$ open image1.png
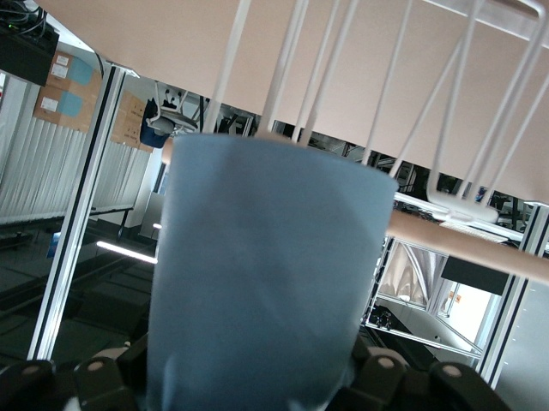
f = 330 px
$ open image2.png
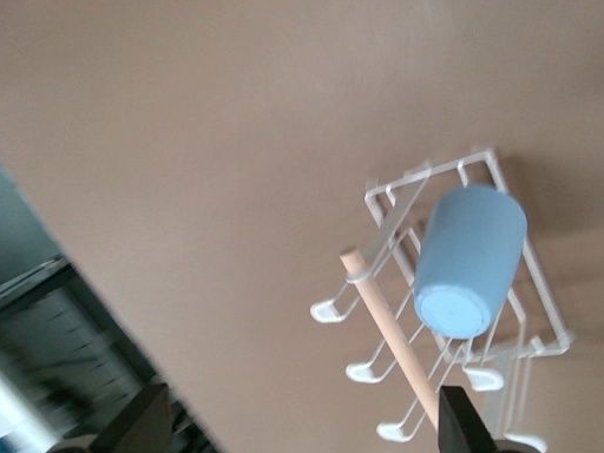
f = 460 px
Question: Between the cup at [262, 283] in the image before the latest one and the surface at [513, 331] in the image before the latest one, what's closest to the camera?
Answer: the cup at [262, 283] in the image before the latest one

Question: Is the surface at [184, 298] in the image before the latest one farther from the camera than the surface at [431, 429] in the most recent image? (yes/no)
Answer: no

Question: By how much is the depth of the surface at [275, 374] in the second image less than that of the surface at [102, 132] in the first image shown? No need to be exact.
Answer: 12 cm

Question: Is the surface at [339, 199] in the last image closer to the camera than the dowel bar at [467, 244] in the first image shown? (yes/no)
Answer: no

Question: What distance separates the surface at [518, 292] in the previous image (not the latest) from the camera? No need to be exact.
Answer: 80 cm

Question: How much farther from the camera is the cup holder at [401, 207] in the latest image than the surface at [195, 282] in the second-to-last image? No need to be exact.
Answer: 33 cm

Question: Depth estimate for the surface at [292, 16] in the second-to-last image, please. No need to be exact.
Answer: 30 cm

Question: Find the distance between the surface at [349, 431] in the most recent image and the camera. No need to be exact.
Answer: 72 cm

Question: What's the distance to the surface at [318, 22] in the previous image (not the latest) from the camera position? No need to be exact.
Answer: 33 cm

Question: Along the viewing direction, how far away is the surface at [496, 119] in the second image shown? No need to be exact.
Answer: 38 cm

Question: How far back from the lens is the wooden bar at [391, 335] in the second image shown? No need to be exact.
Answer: 32 cm

